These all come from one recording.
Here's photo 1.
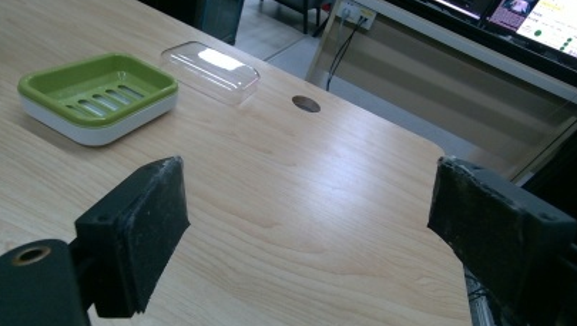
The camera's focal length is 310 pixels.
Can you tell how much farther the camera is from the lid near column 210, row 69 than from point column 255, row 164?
around 103 mm
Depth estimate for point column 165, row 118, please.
around 360 mm
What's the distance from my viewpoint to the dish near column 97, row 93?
around 341 mm
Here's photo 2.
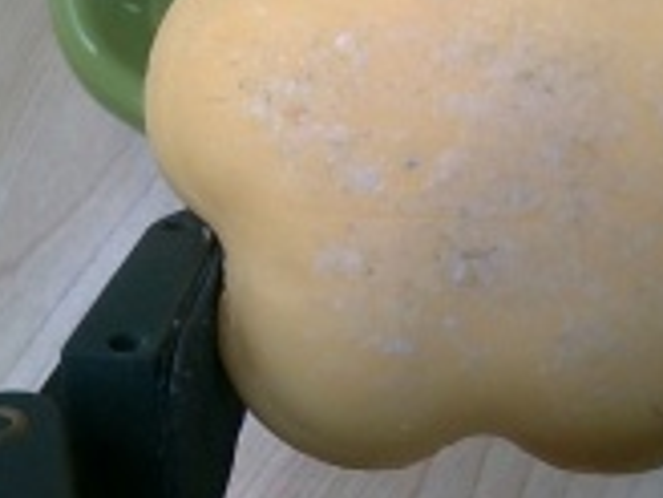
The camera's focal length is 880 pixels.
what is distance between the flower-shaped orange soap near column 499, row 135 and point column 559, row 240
around 9 mm
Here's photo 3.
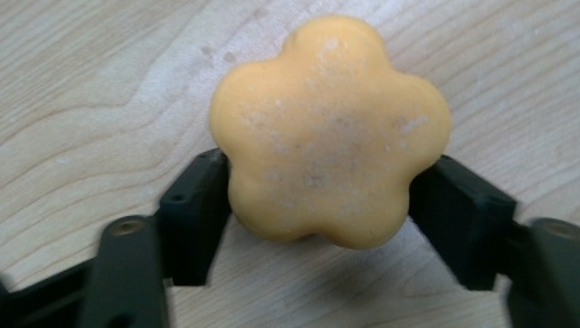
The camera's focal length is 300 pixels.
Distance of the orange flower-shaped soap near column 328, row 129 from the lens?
around 68 mm
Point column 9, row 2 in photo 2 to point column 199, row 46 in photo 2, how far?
around 127 mm
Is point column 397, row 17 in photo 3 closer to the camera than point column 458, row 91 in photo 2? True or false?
false
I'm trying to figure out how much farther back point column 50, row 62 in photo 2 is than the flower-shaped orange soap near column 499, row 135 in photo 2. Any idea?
around 113 mm
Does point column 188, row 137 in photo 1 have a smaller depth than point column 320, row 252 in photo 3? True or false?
false
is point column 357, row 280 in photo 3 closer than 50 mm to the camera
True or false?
false
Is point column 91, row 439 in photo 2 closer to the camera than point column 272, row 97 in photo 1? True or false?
true
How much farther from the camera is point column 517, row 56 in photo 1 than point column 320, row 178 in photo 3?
1163 mm
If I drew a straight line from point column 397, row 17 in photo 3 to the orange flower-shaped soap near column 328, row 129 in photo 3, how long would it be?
around 56 mm
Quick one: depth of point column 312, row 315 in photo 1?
around 231 mm
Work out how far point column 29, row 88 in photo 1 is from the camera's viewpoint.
around 273 mm
